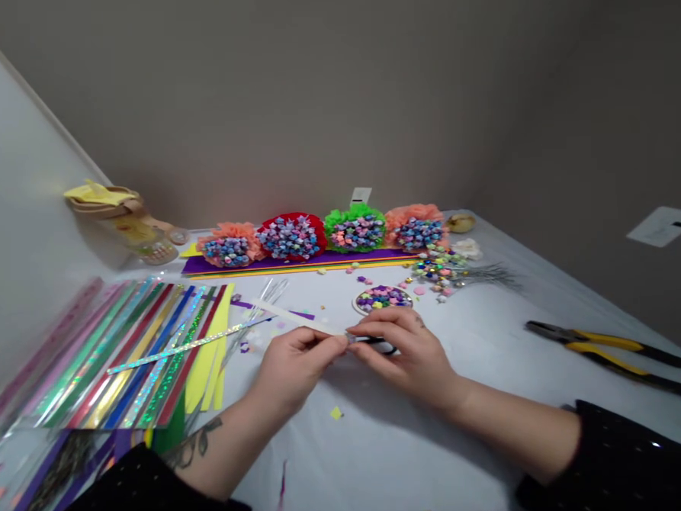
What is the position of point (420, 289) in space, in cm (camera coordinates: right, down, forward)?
(13.1, 7.7, 41.4)

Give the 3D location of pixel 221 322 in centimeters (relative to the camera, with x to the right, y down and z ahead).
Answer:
(-17.9, 13.5, 33.9)

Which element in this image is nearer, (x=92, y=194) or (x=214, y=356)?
(x=214, y=356)

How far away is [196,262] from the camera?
1.431ft

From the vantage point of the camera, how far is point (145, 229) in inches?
15.51

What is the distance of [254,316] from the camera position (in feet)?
1.155

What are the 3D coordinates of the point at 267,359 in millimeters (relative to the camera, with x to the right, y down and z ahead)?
(-72, 135, 223)

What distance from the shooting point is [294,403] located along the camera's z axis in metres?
0.205

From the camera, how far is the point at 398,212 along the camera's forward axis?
0.470 meters

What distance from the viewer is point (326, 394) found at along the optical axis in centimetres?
26.9

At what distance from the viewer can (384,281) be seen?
42.0 cm

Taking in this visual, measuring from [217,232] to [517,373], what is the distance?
0.498 m

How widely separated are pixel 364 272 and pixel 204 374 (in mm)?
309

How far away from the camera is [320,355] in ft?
0.713

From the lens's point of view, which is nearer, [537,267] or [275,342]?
[275,342]

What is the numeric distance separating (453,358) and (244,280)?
35.0cm

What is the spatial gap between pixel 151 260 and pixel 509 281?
643 millimetres

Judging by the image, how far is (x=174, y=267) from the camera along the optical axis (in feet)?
1.380

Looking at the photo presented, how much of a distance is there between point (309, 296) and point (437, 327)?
0.199 metres

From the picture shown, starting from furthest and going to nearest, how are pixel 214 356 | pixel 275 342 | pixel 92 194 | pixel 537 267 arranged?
pixel 537 267, pixel 92 194, pixel 214 356, pixel 275 342

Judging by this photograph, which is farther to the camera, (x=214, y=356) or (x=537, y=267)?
(x=537, y=267)

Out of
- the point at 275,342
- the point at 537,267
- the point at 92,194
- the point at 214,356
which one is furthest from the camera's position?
the point at 537,267

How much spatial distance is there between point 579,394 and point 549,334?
0.296ft
